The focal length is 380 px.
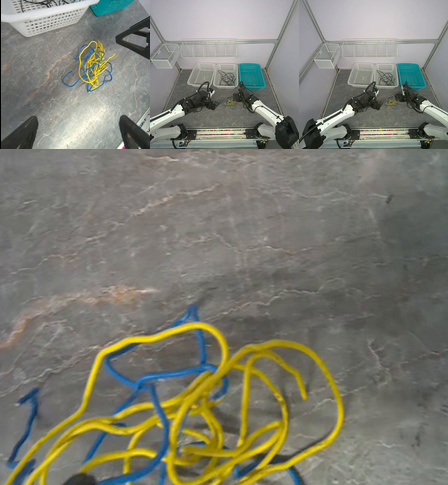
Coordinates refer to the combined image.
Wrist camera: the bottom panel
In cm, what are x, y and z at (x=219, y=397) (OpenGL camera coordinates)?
(-0.1, -3.9, -21.2)

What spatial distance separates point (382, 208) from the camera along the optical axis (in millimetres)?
189

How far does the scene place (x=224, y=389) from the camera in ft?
0.694

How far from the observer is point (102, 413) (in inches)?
9.47

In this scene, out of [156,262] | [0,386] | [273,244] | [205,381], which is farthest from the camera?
[0,386]

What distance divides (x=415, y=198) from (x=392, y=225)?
18 mm

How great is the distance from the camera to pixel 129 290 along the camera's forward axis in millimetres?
243

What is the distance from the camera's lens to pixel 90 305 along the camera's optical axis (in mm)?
252

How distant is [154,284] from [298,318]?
0.296 feet

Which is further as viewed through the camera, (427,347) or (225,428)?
(225,428)

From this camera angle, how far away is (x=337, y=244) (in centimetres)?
19.7

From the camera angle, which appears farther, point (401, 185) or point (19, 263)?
point (19, 263)

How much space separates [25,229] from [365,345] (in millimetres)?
236

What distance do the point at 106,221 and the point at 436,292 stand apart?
202mm

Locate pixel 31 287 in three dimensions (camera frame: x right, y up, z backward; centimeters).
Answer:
(-12.3, 2.0, -27.1)

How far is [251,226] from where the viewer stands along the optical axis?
0.710 feet

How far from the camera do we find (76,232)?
263 millimetres
